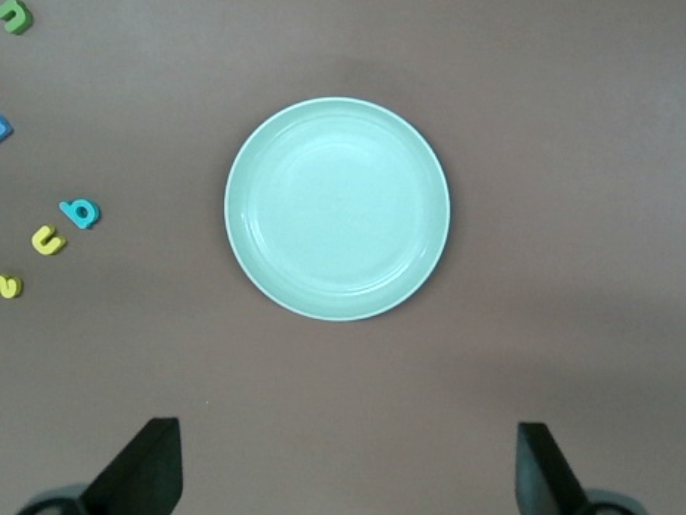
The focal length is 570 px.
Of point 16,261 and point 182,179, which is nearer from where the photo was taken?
point 182,179

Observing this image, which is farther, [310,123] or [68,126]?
[68,126]

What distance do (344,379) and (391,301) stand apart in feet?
0.321

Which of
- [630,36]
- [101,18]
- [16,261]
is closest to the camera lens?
[630,36]

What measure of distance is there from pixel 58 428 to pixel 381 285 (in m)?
0.364

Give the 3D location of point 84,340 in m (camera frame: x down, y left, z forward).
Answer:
(0.080, 0.252, 0.585)

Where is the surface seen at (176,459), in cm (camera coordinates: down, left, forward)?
(5.2, 4.2, 15.3)

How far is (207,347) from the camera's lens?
571 mm

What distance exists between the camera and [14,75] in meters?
0.539

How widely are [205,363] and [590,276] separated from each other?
1.237ft

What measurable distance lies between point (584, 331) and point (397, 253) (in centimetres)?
19.2

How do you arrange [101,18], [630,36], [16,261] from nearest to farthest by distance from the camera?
[630,36]
[101,18]
[16,261]

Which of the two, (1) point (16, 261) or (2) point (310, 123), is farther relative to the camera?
(1) point (16, 261)

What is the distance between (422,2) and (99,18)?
0.951ft

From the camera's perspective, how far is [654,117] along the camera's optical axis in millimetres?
477

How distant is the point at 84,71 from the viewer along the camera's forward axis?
0.530 metres

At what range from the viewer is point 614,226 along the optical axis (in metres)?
0.501

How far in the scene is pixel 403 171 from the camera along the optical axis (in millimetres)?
506

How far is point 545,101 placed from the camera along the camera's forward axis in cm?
48.6

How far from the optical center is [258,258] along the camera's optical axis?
533 mm

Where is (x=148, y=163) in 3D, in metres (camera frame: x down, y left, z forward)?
(-0.088, 0.180, 0.541)

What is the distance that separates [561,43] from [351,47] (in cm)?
18.4

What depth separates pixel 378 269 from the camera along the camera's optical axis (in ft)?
1.729
